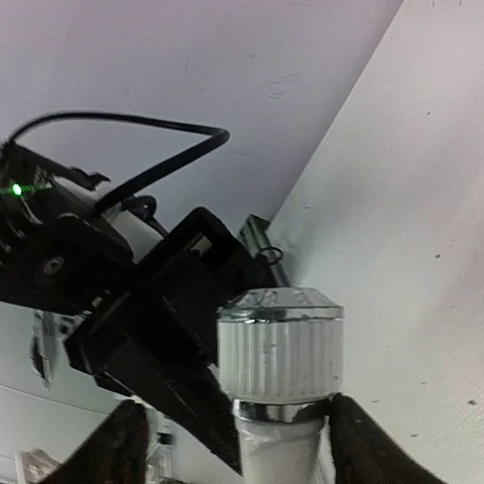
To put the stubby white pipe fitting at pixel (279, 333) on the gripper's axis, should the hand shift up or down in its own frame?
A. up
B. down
A. up

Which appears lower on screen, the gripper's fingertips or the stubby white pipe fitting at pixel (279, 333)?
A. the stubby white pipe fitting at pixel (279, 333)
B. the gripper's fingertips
B. the gripper's fingertips

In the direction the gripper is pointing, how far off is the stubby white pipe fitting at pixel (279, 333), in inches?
0.4 inches

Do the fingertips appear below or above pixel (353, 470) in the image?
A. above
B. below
A. above

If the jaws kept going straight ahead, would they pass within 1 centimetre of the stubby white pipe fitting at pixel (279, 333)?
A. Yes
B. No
B. No

